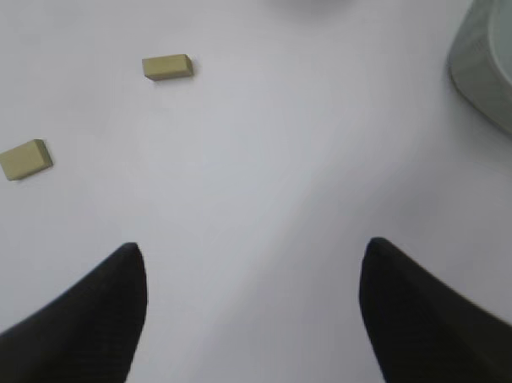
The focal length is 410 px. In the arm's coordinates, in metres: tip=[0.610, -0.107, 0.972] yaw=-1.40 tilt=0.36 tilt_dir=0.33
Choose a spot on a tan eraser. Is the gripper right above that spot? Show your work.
Tan eraser: at (21, 162)
Spot straight below the gripper: (265, 202)
Offset right in the picture ≈ -0.181 m
Offset up in the picture ≈ 0.030 m
Picture right, in the arm's axes = (cos(yaw), sin(yaw)) = (cos(-1.40), sin(-1.40)) = (0.170, -0.985)
Picture up, in the arm's axes = (-sin(yaw), cos(yaw)) = (0.985, 0.170)
Move = offset right × picture right + offset up × picture up = -0.181 × (0.170, -0.985) + 0.030 × (0.985, 0.170) = (-0.001, 0.183) m
New position = tip + move = (0.610, -0.107) + (-0.001, 0.183) = (0.609, 0.076) m
Distance to move = √((-0.001)² + 0.183²) = 0.183 m
Lined up (within 0.02 m)? 0.183 ≥ 0.02, so no
